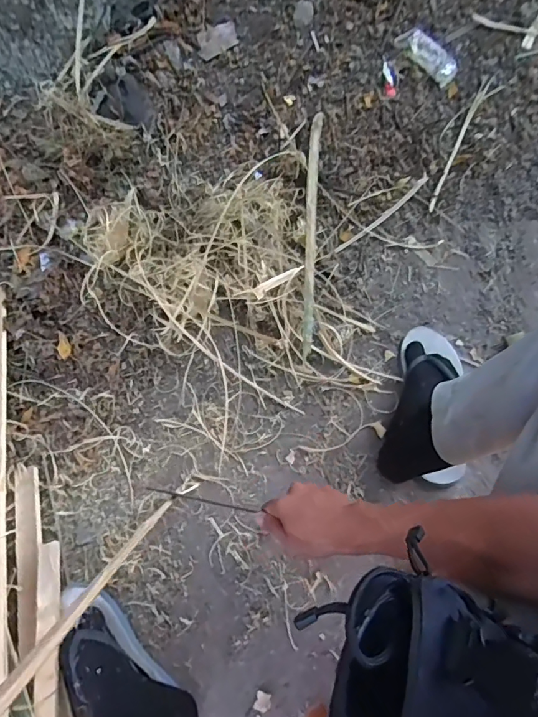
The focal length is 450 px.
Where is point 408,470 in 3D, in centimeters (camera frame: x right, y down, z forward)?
(21.9, 17.6, 71.5)

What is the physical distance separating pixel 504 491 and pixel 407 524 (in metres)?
0.101

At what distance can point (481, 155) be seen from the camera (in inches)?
34.59

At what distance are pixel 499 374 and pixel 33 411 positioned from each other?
0.679 metres

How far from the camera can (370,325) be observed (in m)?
0.793

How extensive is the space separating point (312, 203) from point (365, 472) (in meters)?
0.467

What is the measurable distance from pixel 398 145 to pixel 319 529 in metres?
0.715

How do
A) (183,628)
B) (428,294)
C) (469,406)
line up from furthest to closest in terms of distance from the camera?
(428,294) > (183,628) > (469,406)

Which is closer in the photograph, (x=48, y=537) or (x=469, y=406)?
(x=469, y=406)

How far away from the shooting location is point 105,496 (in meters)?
0.717

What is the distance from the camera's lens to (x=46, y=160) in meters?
0.729

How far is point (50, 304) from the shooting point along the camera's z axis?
0.740 meters

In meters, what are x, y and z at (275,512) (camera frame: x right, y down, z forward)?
(0.008, 0.185, 0.545)

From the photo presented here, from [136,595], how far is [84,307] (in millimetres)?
454

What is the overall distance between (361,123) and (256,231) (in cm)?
32.3

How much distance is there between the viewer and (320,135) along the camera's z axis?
0.825m

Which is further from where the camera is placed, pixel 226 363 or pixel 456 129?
pixel 456 129

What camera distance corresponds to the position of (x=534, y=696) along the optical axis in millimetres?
216

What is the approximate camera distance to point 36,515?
696 mm

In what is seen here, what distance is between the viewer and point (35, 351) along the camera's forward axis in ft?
2.330

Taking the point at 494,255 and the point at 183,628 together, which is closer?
the point at 183,628

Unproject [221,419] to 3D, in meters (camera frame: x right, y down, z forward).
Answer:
(-0.079, 0.101, 0.751)

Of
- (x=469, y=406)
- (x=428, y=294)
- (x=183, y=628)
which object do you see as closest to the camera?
(x=469, y=406)
